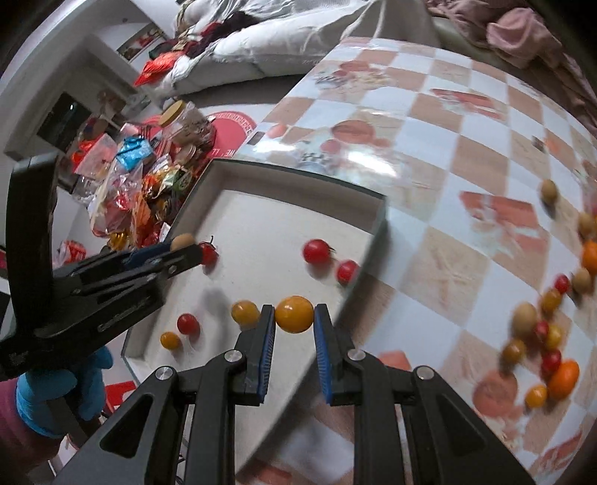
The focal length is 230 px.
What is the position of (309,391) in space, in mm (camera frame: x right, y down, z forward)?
(14, 114, 169)

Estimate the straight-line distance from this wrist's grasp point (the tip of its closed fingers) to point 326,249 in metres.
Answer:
0.072

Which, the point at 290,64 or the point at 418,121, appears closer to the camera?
the point at 418,121

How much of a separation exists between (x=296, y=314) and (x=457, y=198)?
0.579 feet

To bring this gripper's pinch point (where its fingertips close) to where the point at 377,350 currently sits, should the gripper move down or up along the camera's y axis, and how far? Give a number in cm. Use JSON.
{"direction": "down", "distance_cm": 3.8}

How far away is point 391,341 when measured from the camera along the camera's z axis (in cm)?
15.8

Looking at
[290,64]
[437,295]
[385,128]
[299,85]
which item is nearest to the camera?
[437,295]

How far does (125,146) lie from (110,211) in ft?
0.831

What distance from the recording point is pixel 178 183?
484 millimetres

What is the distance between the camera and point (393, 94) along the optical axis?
0.227 metres

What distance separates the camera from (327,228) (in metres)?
0.205

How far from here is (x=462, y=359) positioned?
129mm

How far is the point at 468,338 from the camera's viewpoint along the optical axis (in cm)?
13.2

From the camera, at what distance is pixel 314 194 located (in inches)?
8.52

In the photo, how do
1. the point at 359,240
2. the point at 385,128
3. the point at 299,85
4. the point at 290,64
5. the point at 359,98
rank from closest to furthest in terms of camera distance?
1. the point at 359,240
2. the point at 385,128
3. the point at 359,98
4. the point at 299,85
5. the point at 290,64

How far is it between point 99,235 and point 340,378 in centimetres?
103.2

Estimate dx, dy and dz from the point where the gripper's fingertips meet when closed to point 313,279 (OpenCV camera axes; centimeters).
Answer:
(1.7, -1.6, 6.6)

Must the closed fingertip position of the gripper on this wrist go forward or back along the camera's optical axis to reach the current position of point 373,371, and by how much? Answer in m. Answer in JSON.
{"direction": "back", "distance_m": 0.062}

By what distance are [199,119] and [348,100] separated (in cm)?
58.1

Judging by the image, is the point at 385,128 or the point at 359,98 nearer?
the point at 385,128

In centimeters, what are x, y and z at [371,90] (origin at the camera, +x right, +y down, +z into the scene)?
(10.8, -22.8, 24.3)

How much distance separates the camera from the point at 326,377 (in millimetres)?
72

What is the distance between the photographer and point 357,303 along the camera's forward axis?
17.8 cm

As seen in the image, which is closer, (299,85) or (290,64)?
(299,85)

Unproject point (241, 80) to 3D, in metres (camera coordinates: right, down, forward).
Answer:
(-0.362, -1.225, 1.234)

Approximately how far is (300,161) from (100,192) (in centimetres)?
77.9

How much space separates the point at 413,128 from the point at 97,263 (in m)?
0.335
